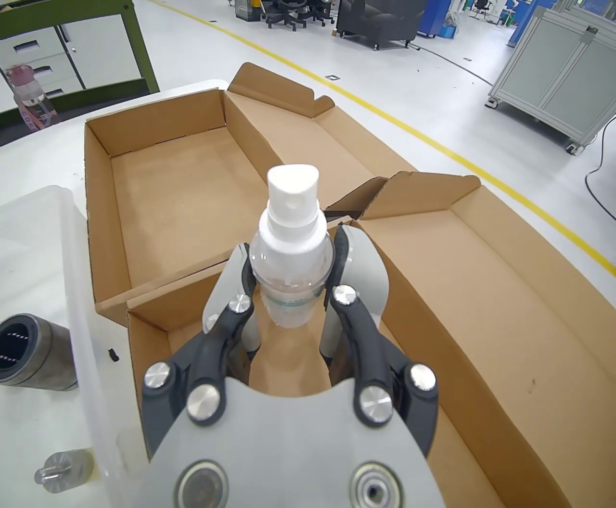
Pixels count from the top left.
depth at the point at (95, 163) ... 29 cm
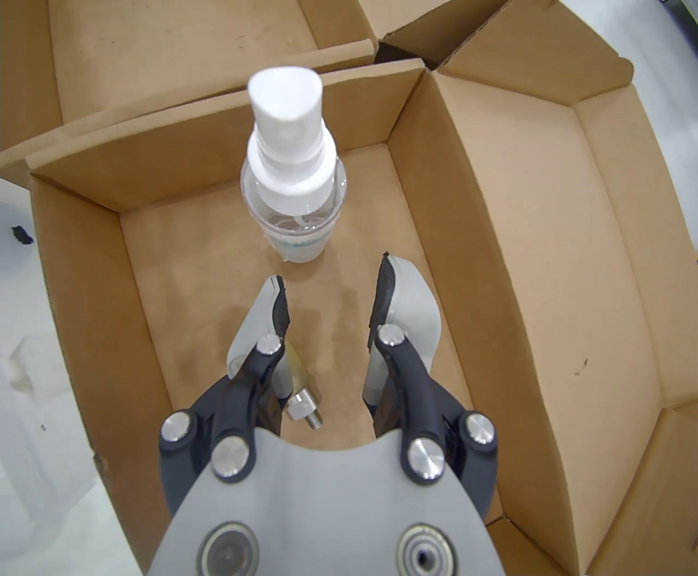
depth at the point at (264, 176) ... 7 cm
